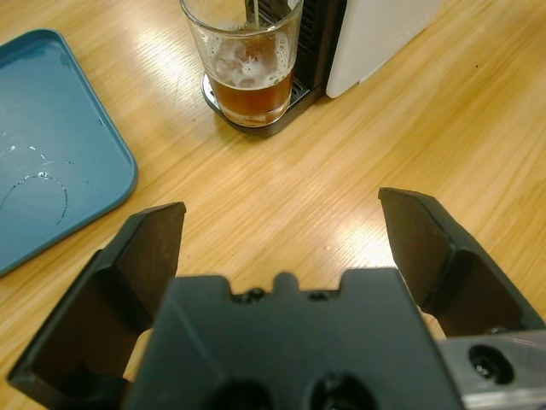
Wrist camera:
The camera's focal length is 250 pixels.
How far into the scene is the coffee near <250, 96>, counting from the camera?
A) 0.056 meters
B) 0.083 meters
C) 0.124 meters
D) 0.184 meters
D)
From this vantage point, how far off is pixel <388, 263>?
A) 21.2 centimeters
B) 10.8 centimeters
A)
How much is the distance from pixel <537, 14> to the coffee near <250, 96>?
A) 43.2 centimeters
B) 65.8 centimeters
A)
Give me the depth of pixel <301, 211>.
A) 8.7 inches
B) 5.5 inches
A)
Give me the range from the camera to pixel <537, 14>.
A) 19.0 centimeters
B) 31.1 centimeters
B)
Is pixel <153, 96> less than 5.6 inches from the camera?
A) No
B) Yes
A)
